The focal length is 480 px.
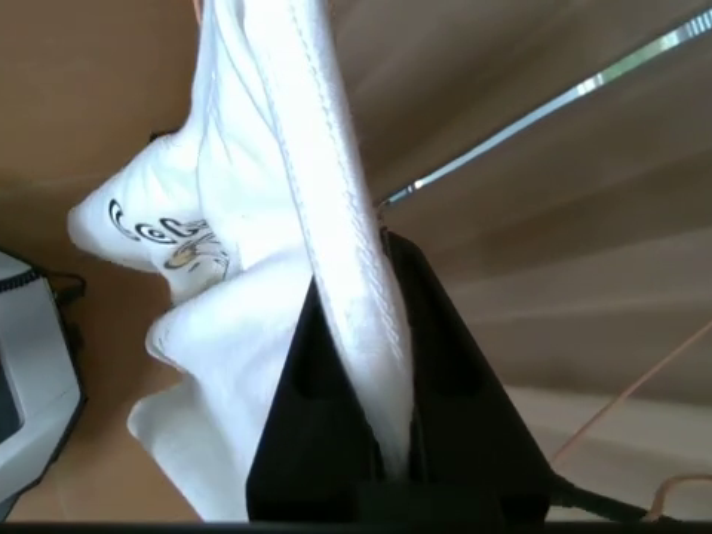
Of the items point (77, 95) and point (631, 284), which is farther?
point (77, 95)

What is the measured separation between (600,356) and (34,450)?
0.89m

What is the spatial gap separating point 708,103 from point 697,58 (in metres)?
0.05

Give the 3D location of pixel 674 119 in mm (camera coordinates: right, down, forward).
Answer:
(328, -153, 509)

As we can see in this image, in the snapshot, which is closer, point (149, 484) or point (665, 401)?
point (665, 401)

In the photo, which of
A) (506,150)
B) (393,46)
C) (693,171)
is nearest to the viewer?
(693,171)

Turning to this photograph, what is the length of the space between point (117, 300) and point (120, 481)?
0.40 meters

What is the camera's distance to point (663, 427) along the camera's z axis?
0.58 meters

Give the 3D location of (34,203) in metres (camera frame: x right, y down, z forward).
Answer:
(-0.721, -0.141, 1.025)

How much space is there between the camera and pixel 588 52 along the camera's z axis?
1.907ft

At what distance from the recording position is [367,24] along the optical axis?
3.110ft

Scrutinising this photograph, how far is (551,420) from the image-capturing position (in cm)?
74.1

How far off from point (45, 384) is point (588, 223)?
892mm

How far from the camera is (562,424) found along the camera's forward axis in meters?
0.73

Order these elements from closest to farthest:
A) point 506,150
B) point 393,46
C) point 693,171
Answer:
point 693,171
point 506,150
point 393,46

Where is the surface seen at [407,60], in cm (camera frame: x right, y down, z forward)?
(9.1, -38.3, 88.7)

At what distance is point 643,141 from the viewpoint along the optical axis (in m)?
0.55

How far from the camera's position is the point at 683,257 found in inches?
20.90

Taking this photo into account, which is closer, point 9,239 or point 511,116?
point 511,116

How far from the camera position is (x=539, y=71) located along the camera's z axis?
65.9cm

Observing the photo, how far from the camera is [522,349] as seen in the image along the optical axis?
77.3 centimetres

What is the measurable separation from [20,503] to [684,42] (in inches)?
51.97

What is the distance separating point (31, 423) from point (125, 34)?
0.93 m
